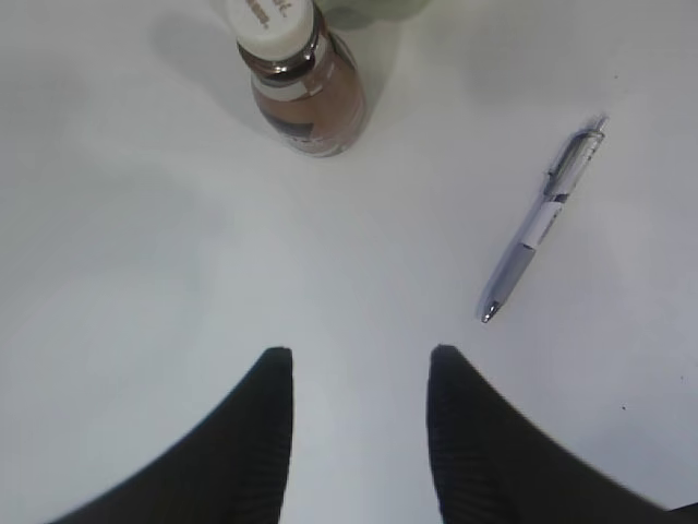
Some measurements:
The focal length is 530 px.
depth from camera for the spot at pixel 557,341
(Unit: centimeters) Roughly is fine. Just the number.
35
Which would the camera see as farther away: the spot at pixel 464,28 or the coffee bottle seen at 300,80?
spot at pixel 464,28
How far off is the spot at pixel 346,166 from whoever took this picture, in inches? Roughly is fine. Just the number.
14
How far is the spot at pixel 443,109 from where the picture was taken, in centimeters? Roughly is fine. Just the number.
35
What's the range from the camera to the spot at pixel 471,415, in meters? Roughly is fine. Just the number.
0.09
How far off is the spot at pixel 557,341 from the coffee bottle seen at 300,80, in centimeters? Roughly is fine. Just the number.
23
